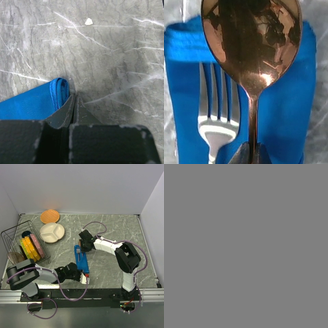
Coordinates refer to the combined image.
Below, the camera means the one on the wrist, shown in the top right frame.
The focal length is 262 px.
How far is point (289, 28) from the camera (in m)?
0.109
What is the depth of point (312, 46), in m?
0.128
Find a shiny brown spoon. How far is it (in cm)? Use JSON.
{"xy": [251, 20], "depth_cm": 10.8}
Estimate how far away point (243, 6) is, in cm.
10.6
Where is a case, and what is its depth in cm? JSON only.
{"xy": [293, 114], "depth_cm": 14.5}
